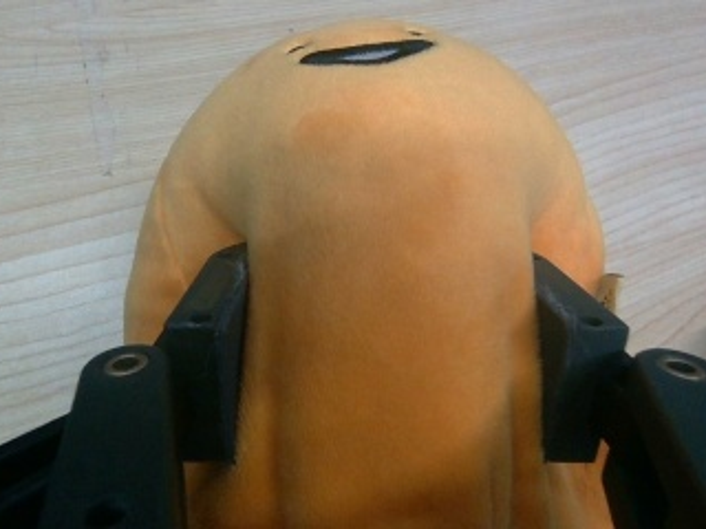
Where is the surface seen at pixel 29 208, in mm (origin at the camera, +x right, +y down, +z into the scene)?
(-127, -22, 181)

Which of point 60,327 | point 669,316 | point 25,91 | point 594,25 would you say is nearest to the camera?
point 60,327

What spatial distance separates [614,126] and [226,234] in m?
0.198

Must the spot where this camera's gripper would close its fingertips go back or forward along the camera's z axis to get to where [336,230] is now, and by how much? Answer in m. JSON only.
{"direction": "back", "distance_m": 0.029}

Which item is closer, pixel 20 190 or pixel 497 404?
pixel 497 404

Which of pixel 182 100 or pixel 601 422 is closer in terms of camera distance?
pixel 601 422

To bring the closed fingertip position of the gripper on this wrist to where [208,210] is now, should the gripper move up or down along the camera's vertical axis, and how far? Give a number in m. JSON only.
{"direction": "up", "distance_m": 0.019}

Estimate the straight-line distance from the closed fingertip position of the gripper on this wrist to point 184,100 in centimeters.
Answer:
14.9

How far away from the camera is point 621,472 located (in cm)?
7.1

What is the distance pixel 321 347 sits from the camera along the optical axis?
81mm

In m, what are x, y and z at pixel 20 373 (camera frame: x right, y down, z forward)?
(-0.111, 0.037, 0.154)

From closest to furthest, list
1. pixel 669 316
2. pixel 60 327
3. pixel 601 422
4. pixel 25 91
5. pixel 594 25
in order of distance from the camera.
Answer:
pixel 601 422, pixel 60 327, pixel 669 316, pixel 25 91, pixel 594 25

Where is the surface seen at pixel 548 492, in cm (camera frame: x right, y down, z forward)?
(3.3, 3.9, 8.2)

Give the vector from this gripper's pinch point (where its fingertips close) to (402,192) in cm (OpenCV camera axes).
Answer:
(0.5, -2.0, -2.8)

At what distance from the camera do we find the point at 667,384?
6.7 centimetres

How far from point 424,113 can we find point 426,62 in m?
0.015

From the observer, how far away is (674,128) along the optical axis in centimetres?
22.4

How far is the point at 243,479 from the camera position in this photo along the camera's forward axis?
80 millimetres

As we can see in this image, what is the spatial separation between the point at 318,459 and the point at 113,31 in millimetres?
236

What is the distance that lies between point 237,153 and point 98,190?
4.77 inches

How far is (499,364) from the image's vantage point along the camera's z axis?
8.2cm

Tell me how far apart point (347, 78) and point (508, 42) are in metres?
0.182

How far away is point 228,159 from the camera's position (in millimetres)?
97

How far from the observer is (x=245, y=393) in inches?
3.28

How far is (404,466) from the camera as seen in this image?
0.253 feet

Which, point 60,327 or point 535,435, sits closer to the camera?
point 535,435
